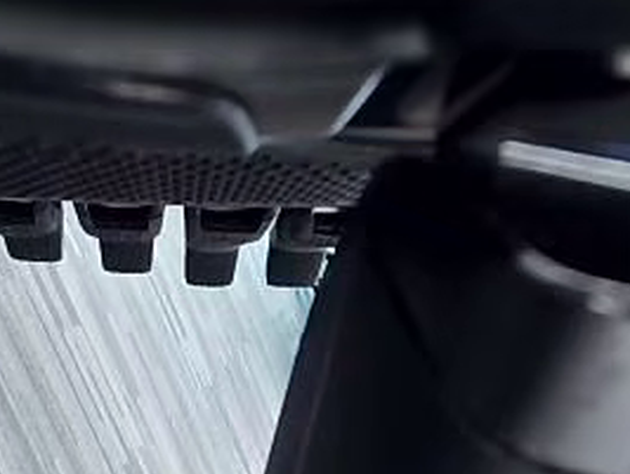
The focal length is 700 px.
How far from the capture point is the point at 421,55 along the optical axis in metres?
0.05

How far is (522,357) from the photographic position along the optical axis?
0.140 feet

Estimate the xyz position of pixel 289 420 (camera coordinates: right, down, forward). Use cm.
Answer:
(-0.2, 1.6, 5.9)

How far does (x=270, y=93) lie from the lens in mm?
53

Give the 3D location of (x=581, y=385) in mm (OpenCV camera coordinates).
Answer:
(15, 9, 42)

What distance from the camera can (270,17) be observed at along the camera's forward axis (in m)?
0.05

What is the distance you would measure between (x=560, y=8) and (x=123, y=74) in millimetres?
28

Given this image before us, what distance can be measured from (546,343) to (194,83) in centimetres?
2.9

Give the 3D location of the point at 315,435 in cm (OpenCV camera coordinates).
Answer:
(0.0, 1.5, 5.2)

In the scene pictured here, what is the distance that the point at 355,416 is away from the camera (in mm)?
49

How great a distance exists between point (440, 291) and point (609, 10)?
0.02 m

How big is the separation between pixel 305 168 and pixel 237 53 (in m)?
0.02

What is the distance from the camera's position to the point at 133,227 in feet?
0.36

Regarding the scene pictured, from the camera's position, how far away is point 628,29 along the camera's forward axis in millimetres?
51

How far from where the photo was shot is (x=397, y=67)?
0.171ft

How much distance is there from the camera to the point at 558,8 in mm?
49
